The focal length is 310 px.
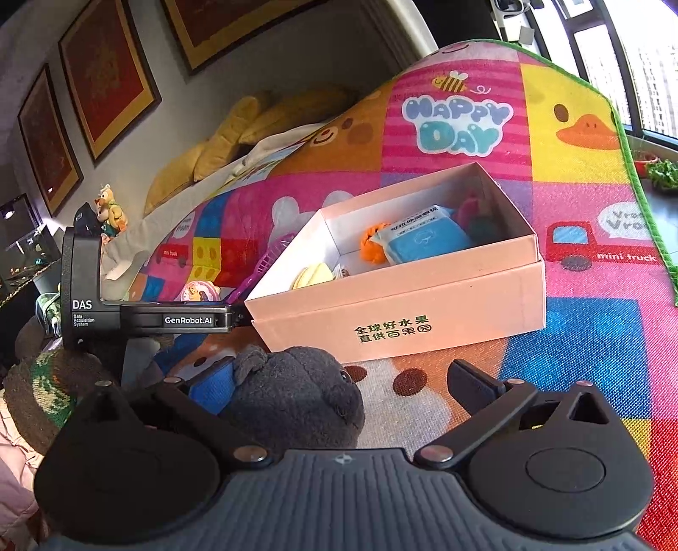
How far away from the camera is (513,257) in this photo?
0.504 ft

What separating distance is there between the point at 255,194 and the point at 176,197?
3.090 feet

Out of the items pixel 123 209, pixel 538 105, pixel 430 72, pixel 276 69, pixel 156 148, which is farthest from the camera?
pixel 123 209

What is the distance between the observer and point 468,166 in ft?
0.981

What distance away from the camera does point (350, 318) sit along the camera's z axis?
197 mm

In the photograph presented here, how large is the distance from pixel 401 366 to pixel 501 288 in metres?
0.082

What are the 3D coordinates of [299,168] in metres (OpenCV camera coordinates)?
(-0.063, -0.170, 0.433)

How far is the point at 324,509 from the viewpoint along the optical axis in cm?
4.1

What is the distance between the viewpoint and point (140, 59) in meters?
1.032

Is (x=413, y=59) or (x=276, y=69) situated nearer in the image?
(x=413, y=59)

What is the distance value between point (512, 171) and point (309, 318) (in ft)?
0.986

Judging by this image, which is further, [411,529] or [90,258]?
[90,258]

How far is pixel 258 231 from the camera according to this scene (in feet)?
1.567

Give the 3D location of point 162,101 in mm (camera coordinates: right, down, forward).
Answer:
(-884, -903, 1166)

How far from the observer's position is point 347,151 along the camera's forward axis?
403 millimetres

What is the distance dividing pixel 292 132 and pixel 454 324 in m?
0.828

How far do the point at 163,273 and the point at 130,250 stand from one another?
3.374ft

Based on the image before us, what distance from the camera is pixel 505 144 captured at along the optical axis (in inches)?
12.88

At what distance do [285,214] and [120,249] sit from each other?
1474 millimetres

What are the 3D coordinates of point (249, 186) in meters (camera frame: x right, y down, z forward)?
(-0.156, -0.167, 0.496)

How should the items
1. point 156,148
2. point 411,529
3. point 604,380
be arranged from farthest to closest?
point 156,148
point 604,380
point 411,529

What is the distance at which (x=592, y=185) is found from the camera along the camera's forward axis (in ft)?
0.872
